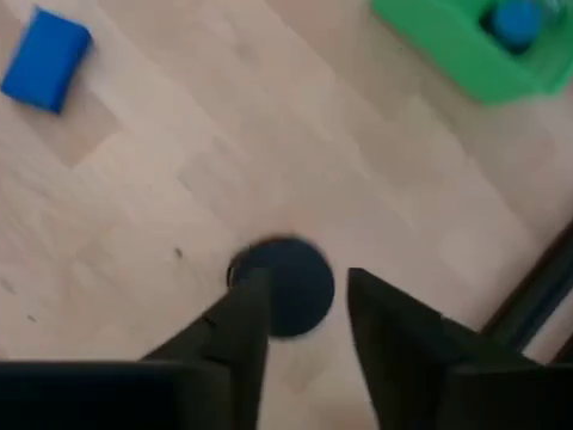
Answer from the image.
If the end effector should aim straight at the green tray at (490, 54), what in-plane move is needed?
Options: left 13 centimeters / up 7 centimeters | right 13 centimeters / up 7 centimeters | left 13 centimeters / down 7 centimeters | right 13 centimeters / down 7 centimeters

right 13 centimeters / up 7 centimeters

